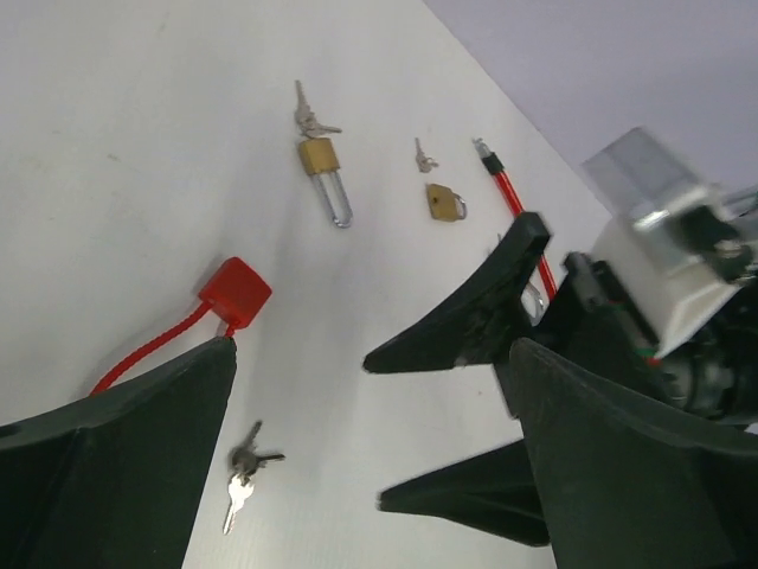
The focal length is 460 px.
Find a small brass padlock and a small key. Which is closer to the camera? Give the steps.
Small brass padlock: pixel (445, 204), depth ≈ 47.0 cm
Small key: pixel (241, 485), depth ≈ 26.4 cm
Comparison: 26.4 < 47.0
Closer to the camera: small key
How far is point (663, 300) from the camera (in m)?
0.167
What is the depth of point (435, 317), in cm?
24.2
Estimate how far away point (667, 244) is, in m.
0.149
